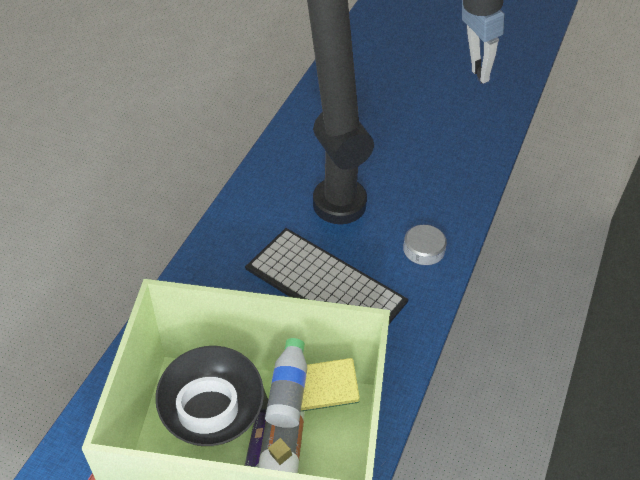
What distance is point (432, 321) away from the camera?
4.981 feet

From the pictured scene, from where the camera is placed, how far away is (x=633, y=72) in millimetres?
3341

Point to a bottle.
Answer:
[287, 386]

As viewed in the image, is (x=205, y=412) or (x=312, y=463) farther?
(x=312, y=463)

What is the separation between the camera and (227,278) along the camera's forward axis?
157.6 centimetres

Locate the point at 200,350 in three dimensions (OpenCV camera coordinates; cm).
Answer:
(-18.5, 17.2, 123.9)

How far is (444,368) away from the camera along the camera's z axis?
2382 millimetres

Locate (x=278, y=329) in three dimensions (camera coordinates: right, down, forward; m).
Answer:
(-0.069, 0.149, 1.332)

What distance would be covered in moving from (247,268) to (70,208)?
1405mm

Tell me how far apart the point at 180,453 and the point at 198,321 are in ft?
0.72

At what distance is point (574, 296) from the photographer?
8.425ft

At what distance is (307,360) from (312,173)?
52.2 centimetres

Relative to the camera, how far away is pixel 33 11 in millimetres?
3542

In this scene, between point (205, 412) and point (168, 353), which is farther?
point (168, 353)

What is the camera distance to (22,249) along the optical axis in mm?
2649

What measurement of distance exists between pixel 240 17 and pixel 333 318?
2546 millimetres

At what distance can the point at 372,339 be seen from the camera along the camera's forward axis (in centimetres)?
131.5
